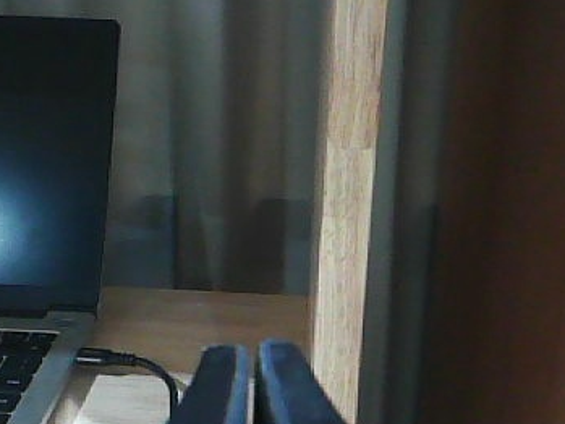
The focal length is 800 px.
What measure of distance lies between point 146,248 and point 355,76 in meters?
0.467

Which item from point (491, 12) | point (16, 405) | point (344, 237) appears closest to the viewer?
point (344, 237)

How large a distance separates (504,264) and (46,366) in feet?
1.125

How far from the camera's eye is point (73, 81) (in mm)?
567

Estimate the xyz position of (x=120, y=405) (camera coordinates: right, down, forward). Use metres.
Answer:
(-0.095, 0.114, 0.469)

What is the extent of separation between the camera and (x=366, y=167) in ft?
0.951

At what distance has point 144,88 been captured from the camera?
666 mm

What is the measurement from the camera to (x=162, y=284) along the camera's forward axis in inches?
28.64

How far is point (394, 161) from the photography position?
2.439ft

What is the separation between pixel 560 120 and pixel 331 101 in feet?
0.898

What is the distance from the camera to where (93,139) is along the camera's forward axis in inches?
22.29

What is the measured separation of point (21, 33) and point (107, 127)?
92 millimetres

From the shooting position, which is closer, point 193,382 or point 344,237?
point 193,382

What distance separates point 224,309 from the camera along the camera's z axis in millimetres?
602

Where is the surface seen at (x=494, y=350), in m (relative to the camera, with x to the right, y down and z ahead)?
(0.165, 0.108, 0.633)

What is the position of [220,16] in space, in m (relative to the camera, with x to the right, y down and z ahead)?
(-0.051, -0.164, 0.665)

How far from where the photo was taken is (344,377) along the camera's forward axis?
1.020 ft

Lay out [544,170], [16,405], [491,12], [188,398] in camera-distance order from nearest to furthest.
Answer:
[188,398] → [16,405] → [544,170] → [491,12]

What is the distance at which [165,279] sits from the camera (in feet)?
2.385

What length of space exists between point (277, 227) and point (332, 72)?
1.493 feet

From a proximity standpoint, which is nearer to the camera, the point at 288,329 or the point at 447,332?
the point at 288,329

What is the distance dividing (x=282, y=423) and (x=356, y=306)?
21.7 centimetres

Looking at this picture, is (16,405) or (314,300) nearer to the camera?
(314,300)
